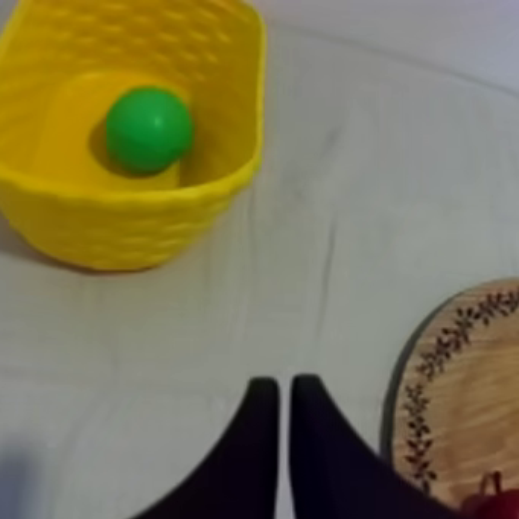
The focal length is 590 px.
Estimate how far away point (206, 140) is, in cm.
46.9
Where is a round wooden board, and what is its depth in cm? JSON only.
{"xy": [457, 373], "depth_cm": 45.1}
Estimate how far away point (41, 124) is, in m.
0.450
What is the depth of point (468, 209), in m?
0.564
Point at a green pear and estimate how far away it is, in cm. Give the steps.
Location: (148, 130)
Edge pixels: (117, 161), (178, 99)
Apparent span = √((178 − 117)² + (161 − 99)²) = 87 px
Real span ≈ 6.8 cm
Depth = focal length × real span / apparent span = 590 × 6.8 / 87 = 46.1 cm
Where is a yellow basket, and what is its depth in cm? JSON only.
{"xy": [40, 191], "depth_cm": 32.1}
